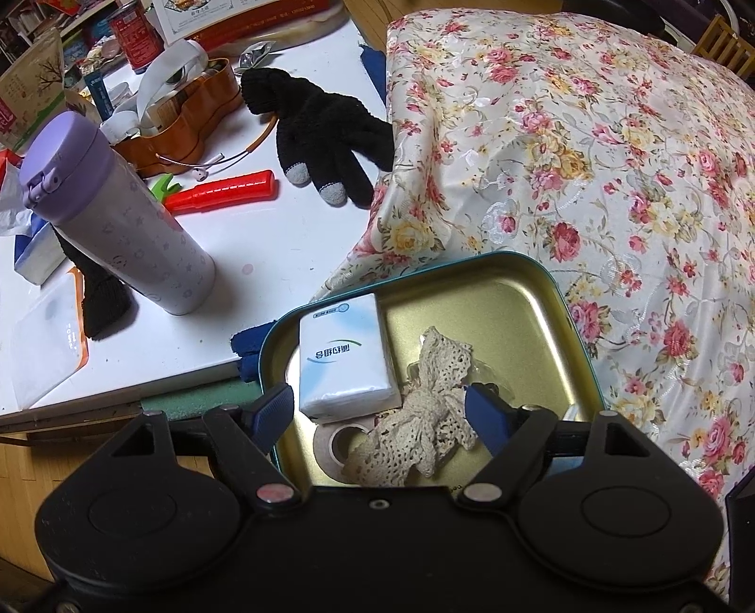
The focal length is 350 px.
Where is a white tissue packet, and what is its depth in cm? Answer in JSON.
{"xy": [347, 377], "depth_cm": 17.9}
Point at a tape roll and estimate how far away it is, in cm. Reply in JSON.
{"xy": [331, 439], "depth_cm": 19.3}
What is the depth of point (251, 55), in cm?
36.4
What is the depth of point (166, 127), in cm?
27.1
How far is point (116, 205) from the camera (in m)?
0.149
